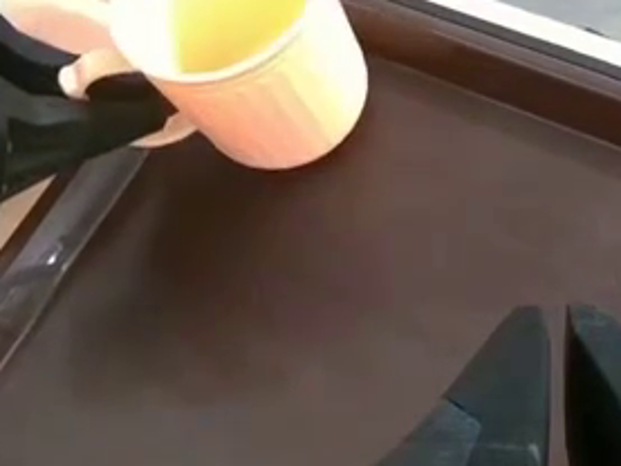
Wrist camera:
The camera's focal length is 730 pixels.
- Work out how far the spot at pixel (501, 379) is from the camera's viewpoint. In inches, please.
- Depth: 3.0 inches.
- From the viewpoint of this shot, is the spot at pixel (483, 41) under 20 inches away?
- yes
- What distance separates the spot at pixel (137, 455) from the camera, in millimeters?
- Roughly 337 millimeters from the viewpoint.
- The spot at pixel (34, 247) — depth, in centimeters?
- About 37.9 centimeters from the camera.
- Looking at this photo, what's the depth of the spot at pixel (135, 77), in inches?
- The spot at pixel (135, 77) sits about 12.8 inches away.
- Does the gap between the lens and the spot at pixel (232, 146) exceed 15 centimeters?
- yes
